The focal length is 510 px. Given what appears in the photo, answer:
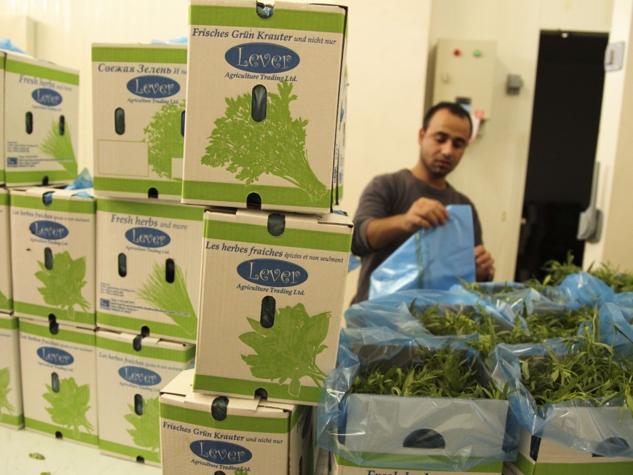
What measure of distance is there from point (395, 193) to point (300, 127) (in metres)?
1.27

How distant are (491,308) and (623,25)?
1765 mm

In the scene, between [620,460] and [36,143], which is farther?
[36,143]

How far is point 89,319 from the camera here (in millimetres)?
1306

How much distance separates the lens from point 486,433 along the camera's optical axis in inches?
33.6

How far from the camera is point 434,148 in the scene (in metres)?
2.08

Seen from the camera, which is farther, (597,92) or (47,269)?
(597,92)

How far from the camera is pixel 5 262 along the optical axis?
1.39m

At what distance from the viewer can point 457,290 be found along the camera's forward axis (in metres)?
1.52

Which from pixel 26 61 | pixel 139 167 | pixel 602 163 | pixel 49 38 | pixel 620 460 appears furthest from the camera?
pixel 49 38

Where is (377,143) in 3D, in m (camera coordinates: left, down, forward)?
(-0.33, -0.50, 2.71)

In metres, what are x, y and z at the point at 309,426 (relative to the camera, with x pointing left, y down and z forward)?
(0.01, 0.40, 1.10)

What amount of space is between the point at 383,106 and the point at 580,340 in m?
1.87

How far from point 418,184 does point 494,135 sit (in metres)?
1.12

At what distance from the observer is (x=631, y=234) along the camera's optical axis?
2353 millimetres

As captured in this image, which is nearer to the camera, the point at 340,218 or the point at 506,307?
the point at 340,218

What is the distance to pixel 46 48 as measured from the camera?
3.19 metres

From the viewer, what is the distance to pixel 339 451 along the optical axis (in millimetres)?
853

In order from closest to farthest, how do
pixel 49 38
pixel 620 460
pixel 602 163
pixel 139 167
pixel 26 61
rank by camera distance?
pixel 620 460 < pixel 139 167 < pixel 26 61 < pixel 602 163 < pixel 49 38

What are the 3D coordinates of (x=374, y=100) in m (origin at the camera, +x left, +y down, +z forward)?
(-0.30, -0.72, 2.66)

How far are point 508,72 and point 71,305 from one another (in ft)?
8.71

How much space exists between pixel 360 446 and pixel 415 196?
1.43m

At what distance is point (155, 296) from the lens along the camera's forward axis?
1.23 metres
